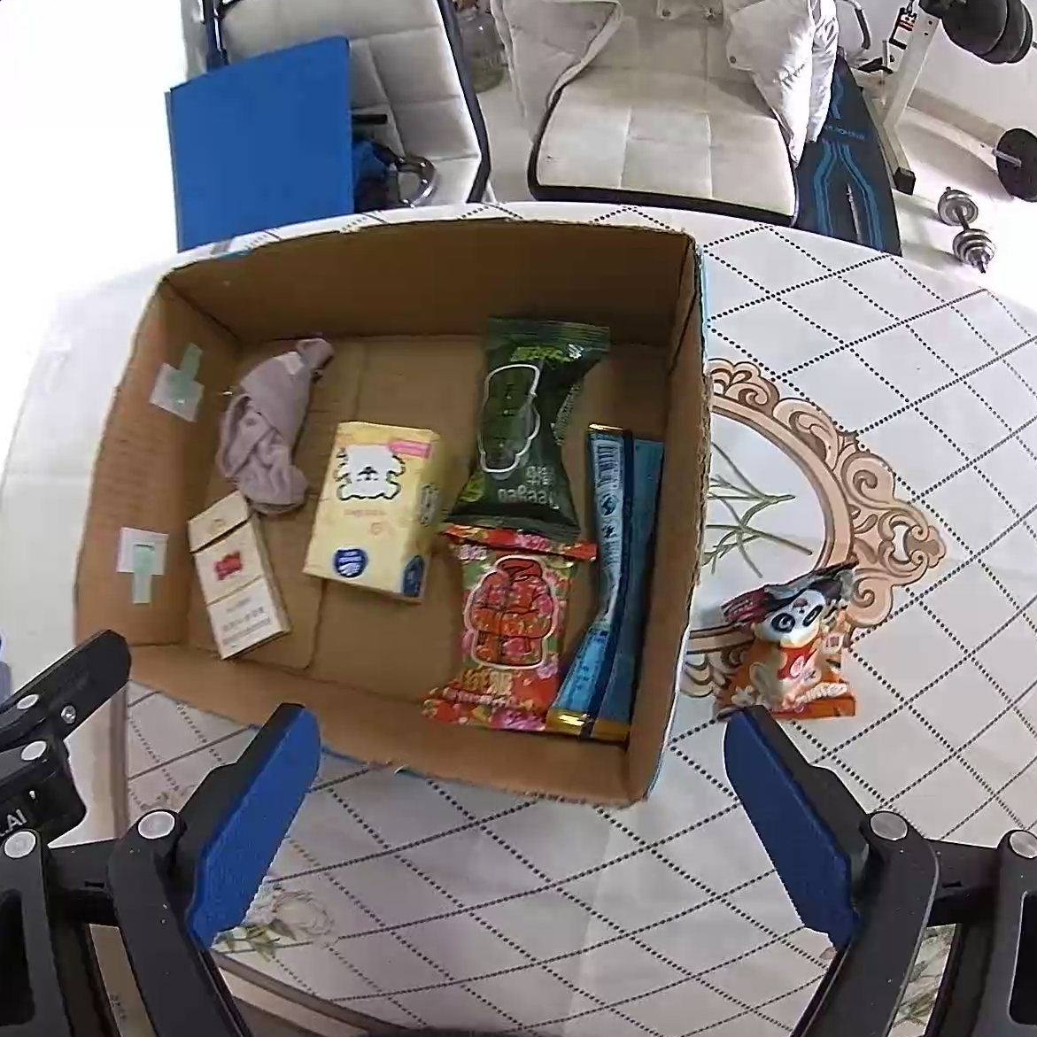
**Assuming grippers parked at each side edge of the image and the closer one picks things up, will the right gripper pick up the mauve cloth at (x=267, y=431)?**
no

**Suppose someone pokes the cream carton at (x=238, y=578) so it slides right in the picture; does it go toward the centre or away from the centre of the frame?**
toward the centre

